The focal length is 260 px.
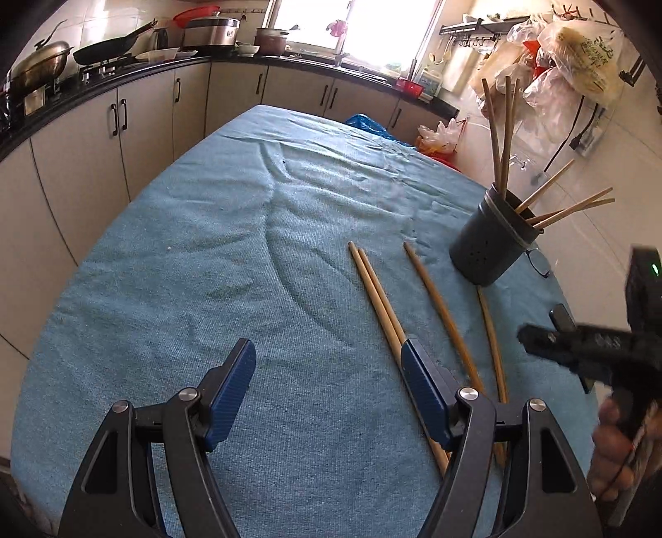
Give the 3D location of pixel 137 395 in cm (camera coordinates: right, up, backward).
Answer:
(-11.0, -6.8, -10.3)

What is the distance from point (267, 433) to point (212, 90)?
1641 millimetres

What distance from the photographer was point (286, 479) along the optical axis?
4.03 inches

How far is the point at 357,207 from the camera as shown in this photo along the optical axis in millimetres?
283

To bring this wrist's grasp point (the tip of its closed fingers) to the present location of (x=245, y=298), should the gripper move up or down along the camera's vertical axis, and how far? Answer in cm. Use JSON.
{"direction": "up", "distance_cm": 1.9}

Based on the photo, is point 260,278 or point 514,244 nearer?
point 260,278

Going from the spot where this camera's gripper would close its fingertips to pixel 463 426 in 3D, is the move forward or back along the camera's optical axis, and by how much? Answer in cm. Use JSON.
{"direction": "back", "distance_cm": 6.9}

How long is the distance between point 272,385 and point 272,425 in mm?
25

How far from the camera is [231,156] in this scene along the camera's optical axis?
0.283 m

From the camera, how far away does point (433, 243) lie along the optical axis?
11.23 inches

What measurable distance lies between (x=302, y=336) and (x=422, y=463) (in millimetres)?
121

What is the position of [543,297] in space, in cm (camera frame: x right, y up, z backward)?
(35.5, -3.6, -31.1)

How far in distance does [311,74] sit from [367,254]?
4.347ft

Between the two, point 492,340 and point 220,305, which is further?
point 492,340

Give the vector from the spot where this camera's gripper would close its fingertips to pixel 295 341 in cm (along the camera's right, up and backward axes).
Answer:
(-2.2, -0.8, -3.1)

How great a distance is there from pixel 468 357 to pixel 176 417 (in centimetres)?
20.9

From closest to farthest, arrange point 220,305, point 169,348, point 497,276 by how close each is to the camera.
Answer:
point 169,348 < point 220,305 < point 497,276

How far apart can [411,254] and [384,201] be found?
3.73 inches

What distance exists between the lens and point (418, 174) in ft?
1.386

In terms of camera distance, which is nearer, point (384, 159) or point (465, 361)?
point (465, 361)

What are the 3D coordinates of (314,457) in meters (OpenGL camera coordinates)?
(-0.008, -0.102, -0.116)

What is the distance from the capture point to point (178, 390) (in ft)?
0.377

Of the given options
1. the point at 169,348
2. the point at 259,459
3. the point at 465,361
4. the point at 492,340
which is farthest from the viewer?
the point at 492,340

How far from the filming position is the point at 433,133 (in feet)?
3.454

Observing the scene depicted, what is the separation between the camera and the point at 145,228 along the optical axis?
0.574 feet

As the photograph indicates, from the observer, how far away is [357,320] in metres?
0.187

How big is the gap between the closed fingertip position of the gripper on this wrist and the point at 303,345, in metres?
0.037
